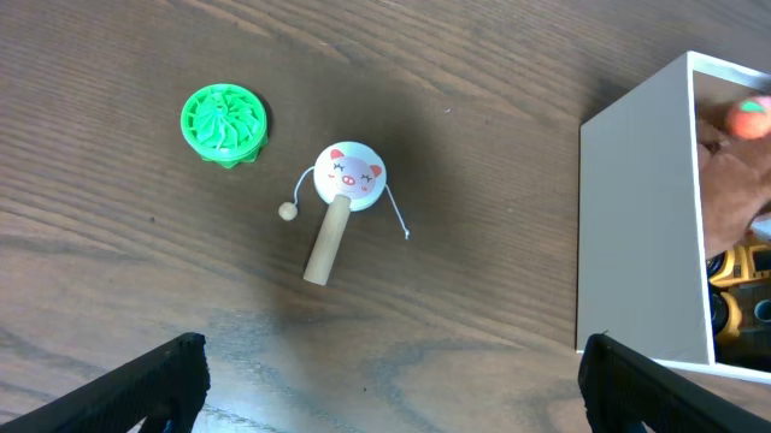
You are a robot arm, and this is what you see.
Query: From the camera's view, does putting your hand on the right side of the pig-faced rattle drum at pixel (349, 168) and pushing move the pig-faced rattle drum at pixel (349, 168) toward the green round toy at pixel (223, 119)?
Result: yes
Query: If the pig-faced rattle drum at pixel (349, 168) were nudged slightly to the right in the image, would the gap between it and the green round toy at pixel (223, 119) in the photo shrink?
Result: no
